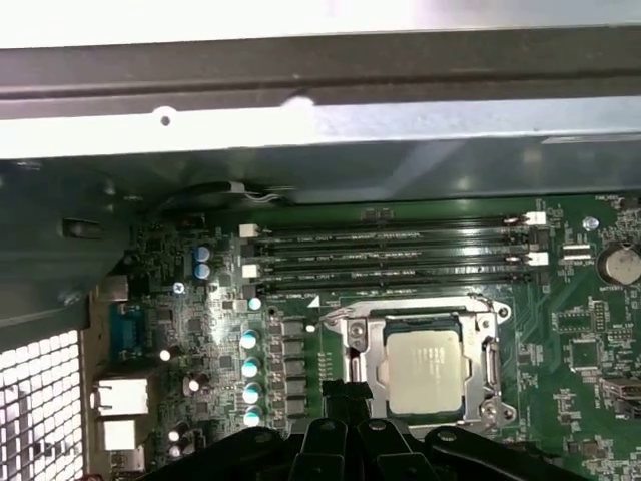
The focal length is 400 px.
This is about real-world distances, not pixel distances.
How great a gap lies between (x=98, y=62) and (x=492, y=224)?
199 mm

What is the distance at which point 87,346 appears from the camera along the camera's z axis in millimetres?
182

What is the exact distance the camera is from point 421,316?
0.21m

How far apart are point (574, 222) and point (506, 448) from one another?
16.5 centimetres

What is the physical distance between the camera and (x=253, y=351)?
214mm

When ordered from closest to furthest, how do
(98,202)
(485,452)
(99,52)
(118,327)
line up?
(99,52) → (485,452) → (98,202) → (118,327)

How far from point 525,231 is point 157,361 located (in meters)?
0.21

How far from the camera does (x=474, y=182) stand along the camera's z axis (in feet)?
0.59

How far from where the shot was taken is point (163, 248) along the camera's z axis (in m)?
0.21

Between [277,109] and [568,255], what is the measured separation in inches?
8.31

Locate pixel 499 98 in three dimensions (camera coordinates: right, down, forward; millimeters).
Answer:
(31, -26, 69)

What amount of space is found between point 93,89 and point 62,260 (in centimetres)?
8.5

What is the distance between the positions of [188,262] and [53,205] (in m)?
0.10

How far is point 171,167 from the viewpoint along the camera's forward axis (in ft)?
0.45

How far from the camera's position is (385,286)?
0.22m

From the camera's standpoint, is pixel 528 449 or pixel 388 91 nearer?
pixel 388 91

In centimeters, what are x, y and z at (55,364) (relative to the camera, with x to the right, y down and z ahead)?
(-10.9, 4.9, 16.1)

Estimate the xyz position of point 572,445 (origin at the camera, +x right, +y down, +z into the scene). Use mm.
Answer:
(138, 109, 214)

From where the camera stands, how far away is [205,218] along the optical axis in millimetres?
217

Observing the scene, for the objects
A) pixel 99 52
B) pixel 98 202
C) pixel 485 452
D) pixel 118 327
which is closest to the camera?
pixel 99 52

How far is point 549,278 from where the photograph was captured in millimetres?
218

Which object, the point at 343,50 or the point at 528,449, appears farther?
the point at 528,449

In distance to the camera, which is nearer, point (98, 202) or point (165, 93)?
point (165, 93)
